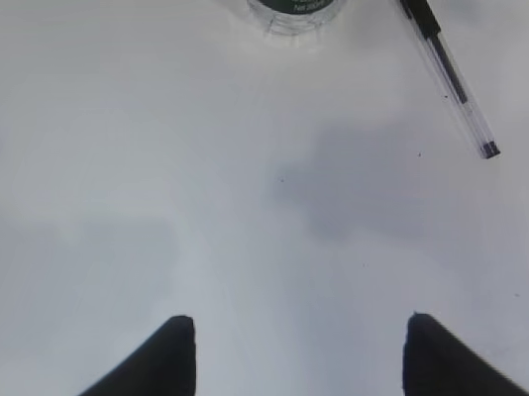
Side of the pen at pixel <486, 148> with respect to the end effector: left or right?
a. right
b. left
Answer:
a
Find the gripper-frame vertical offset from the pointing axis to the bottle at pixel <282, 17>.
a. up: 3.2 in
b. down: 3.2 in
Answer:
a
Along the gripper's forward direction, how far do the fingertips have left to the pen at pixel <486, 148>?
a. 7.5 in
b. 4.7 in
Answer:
a
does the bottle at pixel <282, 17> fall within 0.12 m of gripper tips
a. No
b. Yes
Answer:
a
